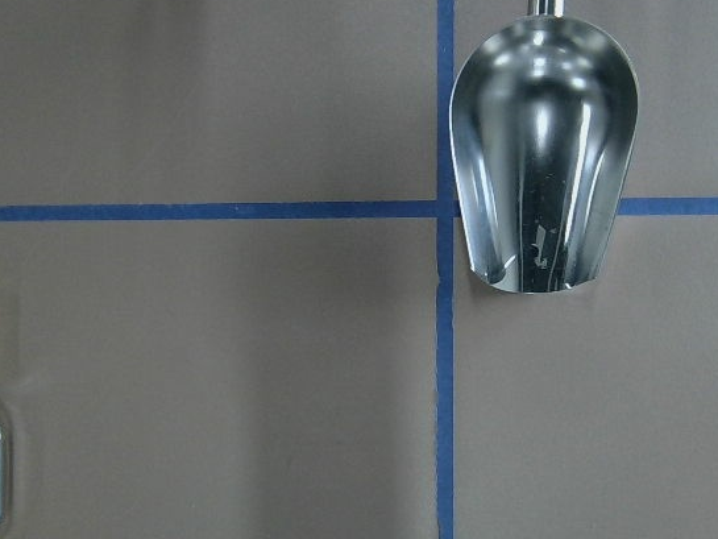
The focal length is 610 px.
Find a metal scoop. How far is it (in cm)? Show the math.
Location: (543, 166)
Edge pixels: (449, 110), (636, 110)
Size in the image = 636 - 449 = 187 px
Real size ~ 9.6 cm
Distance = focal length * real size / size in the image = 610 * 9.6 / 187 = 31.3 cm
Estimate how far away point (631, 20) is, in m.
0.353
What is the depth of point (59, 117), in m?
0.387
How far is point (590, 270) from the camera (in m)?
0.328
